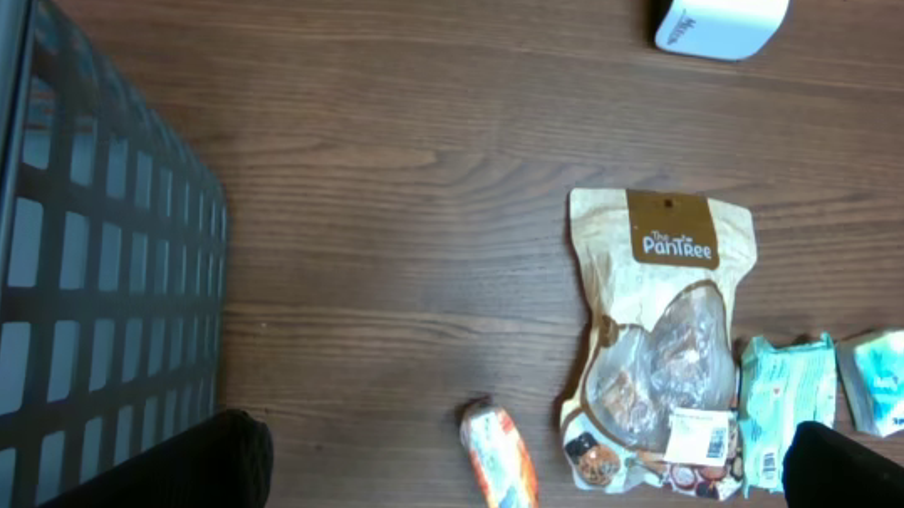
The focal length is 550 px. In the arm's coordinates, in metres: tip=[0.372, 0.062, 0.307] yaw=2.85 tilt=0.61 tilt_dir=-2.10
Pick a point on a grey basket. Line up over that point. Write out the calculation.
Grey basket: at (106, 208)
Going straight down, the gripper lands at: (454, 351)
Error right in the picture ≈ -0.136 m
Error up in the picture ≈ 0.061 m
Picture right, in the arm's axes = (cos(yaw), sin(yaw)) = (cos(2.85), sin(2.85)) = (-0.958, 0.287)
Picture up, in the arm's axes = (-sin(yaw), cos(yaw)) = (-0.287, -0.958)
Move = error right × picture right + error up × picture up = -0.136 × (-0.958, 0.287) + 0.061 × (-0.287, -0.958) = (0.113, -0.097) m
New position = tip + move = (0.372, 0.062) + (0.113, -0.097) = (0.485, -0.035) m
Length of the move = √(0.113² + (-0.097)²) = 0.149 m
Already lined up (within 0.02 m)? 0.149 ≥ 0.02, so no
